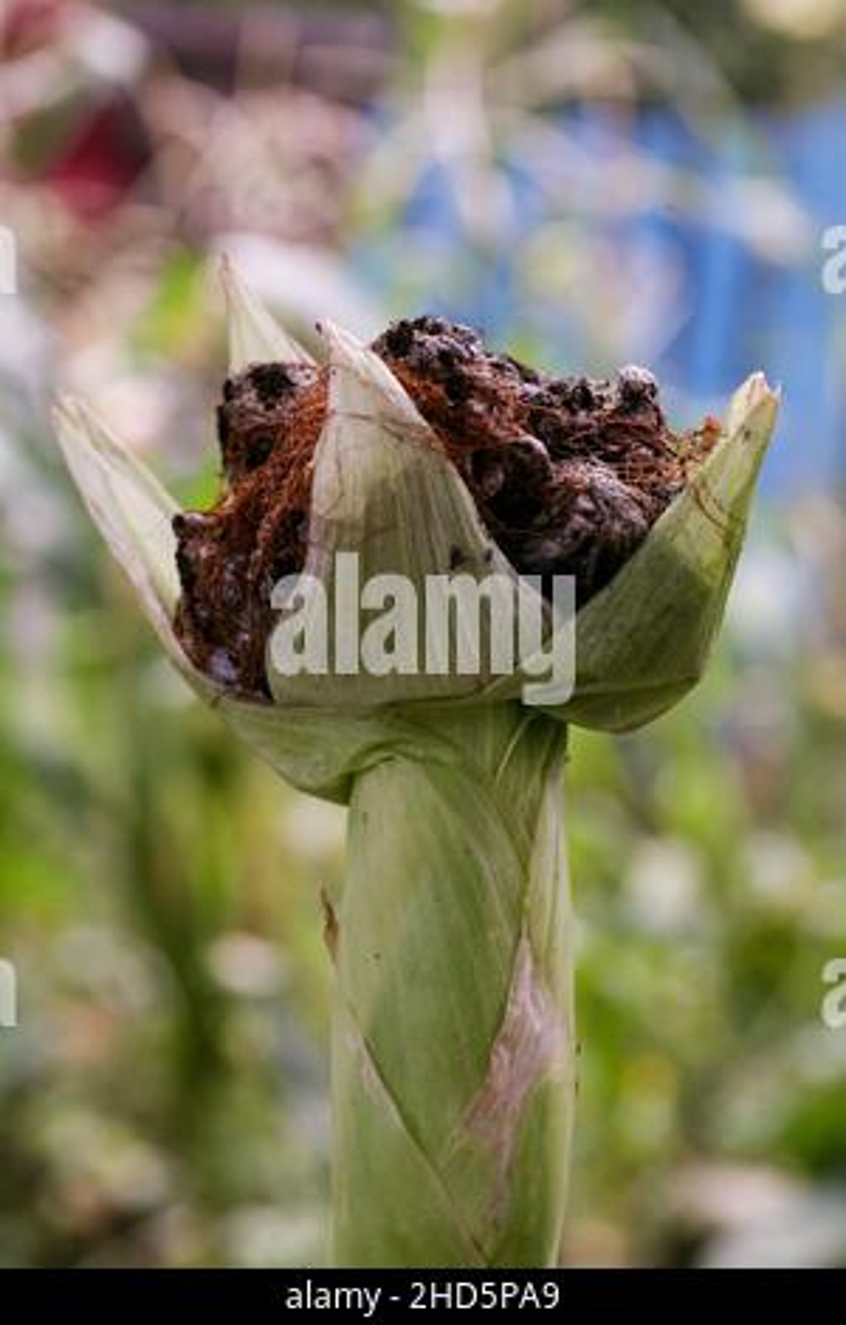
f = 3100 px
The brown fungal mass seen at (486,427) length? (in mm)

Roughly 86 millimeters.

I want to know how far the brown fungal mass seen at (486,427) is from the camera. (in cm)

48.1 centimeters or so.

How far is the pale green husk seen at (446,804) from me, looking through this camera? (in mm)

The pale green husk seen at (446,804) sits about 494 millimeters away.

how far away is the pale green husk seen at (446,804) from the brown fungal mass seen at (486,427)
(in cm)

Best guess: 6.1 centimeters.

